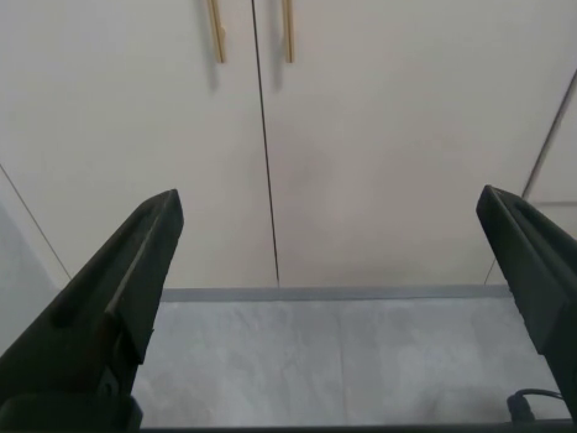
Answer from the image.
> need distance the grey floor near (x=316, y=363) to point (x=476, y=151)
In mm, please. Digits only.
477
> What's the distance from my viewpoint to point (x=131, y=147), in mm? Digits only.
580
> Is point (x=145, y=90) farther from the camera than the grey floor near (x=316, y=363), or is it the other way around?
grey floor near (x=316, y=363)
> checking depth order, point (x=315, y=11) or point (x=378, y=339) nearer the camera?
point (x=315, y=11)
